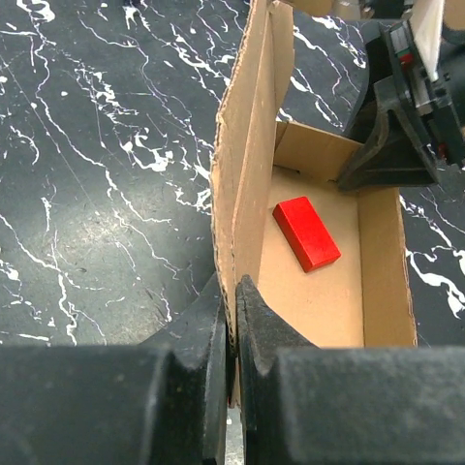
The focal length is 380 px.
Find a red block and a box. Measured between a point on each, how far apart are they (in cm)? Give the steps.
Red block: pixel (310, 241), depth ≈ 29.0 cm
Box: pixel (354, 302), depth ≈ 29.3 cm
Gap across the image ≈ 5.8 cm
Depth gap = 29.3 − 29.0 = 0.3 cm
Straight-line distance = √(gap across the image² + depth gap²) = √(5.8² + 0.3²) = 5.8 cm
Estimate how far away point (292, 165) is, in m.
0.333
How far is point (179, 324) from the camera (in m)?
0.093
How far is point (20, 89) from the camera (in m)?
0.310
